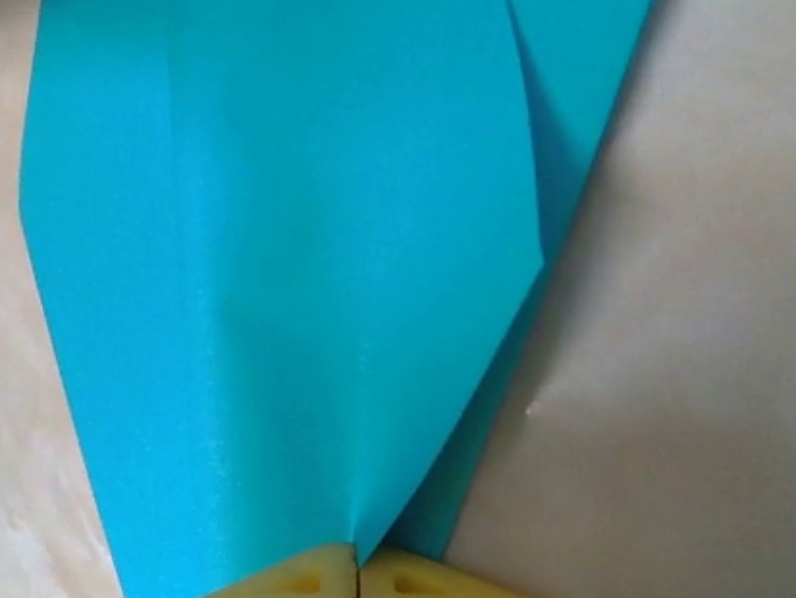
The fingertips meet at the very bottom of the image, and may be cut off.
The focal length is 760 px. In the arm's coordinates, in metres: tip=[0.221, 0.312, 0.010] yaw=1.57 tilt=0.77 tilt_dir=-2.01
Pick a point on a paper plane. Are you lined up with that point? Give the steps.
Paper plane: at (274, 213)
Where the gripper would land if it went straight down: (366, 578)
Gap right in the image ≈ -0.007 m
Gap up in the image ≈ 0.046 m
Image right, in the arm's axes = (cos(yaw), sin(yaw)) = (cos(1.57), sin(1.57)) = (0.001, 1.000)
Image up, in the arm's axes = (-sin(yaw), cos(yaw)) = (-1.000, 0.001)
Move = gap right * image right + gap up * image up = -0.007 * (0.001, 1.000) + 0.046 * (-1.000, 0.001) = (-0.046, -0.007) m
Target = tip + move = (0.221, 0.312) + (-0.046, -0.007) = (0.175, 0.305) m
Distance to move = sqrt((-0.046)^2 + (-0.007)^2) = 0.047 m
Lined up (within 0.02 m)? 0.047 >= 0.02, so no
